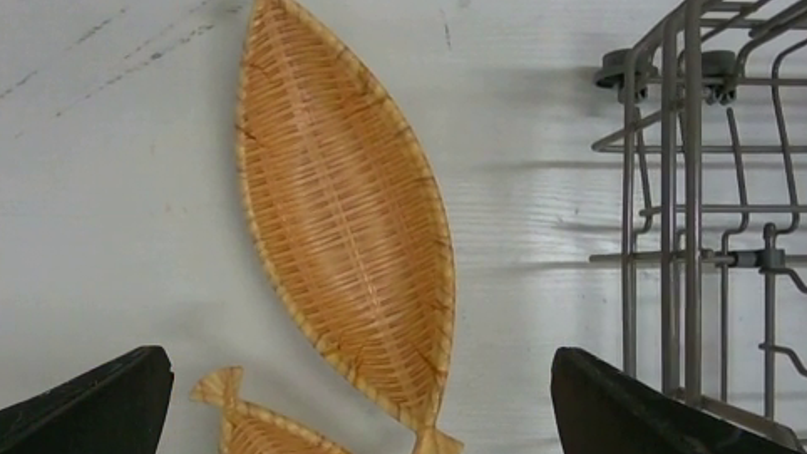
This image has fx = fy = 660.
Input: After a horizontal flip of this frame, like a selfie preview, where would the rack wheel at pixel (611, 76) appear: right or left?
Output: left
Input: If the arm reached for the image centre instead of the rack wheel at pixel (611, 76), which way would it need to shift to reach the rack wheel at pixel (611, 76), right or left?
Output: right
